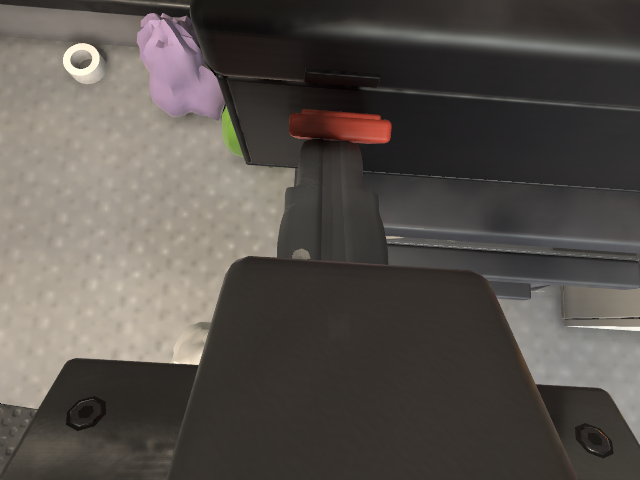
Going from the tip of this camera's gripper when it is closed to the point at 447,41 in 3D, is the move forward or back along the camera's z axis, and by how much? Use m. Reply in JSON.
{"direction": "back", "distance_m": 0.023}

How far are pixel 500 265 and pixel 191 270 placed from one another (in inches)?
34.31

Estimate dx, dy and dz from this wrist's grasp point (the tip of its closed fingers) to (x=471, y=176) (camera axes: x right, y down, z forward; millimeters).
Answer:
(89, -9, 103)

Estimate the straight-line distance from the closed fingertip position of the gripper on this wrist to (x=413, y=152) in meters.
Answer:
0.088

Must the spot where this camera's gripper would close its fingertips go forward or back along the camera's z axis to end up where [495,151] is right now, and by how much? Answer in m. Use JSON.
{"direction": "forward", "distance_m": 0.065}

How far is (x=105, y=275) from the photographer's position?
1046 millimetres

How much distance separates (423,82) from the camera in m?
0.165

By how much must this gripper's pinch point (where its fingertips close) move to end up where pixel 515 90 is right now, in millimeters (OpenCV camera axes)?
(71, -27, 1)

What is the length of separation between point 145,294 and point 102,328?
122 mm

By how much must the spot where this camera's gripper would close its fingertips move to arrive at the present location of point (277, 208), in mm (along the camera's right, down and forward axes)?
(-110, -49, 930)

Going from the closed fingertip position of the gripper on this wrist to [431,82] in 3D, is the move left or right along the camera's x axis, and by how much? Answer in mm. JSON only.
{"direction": "right", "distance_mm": 38}

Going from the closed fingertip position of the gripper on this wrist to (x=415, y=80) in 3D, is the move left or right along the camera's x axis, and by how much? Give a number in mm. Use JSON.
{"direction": "right", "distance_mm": 32}

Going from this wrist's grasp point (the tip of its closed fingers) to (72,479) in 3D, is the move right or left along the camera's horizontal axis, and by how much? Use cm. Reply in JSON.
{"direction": "left", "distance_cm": 3.2}

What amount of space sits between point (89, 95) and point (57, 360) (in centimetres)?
66.0

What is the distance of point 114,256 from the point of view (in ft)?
3.464

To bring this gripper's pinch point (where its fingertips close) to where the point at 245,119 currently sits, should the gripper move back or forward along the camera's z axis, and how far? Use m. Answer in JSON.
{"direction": "forward", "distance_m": 0.045}

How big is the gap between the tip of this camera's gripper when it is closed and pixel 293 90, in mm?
39

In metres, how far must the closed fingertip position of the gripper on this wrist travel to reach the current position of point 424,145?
0.083

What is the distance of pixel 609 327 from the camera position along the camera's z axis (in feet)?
3.119

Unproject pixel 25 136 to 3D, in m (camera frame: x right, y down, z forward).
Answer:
(-0.739, -0.260, 1.101)
